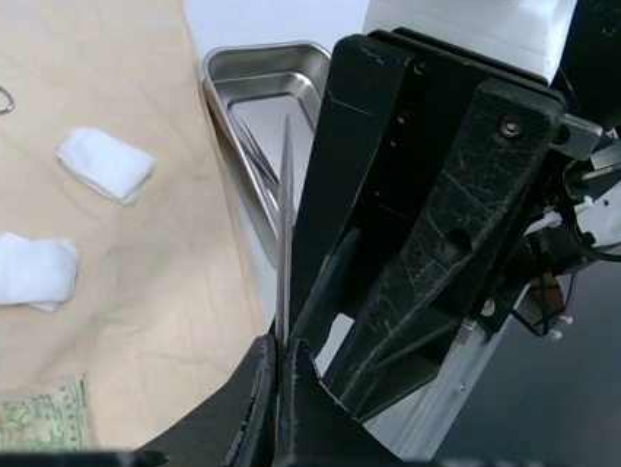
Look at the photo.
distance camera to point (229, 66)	24 inches
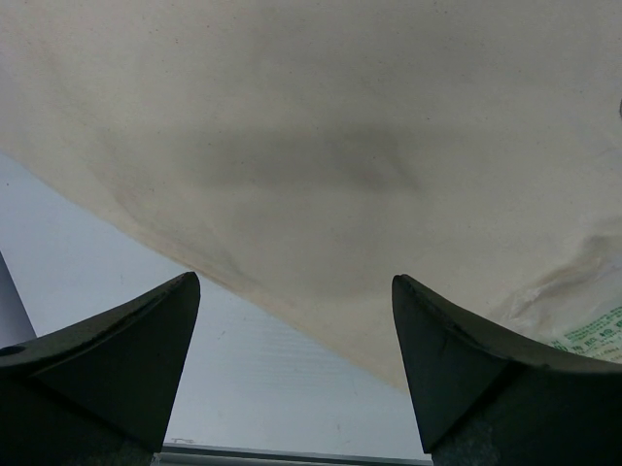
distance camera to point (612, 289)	8 inches
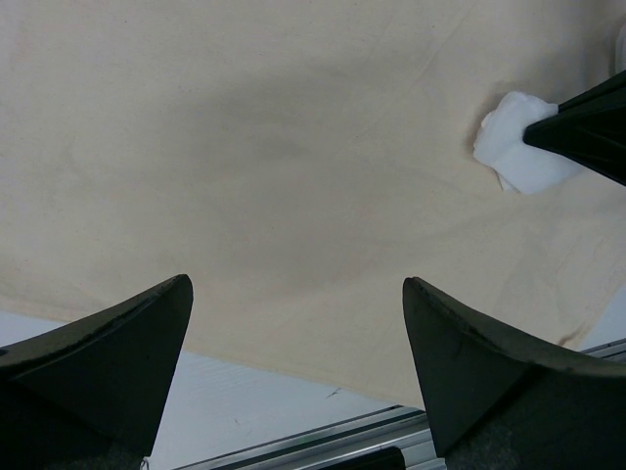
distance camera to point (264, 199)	11 inches
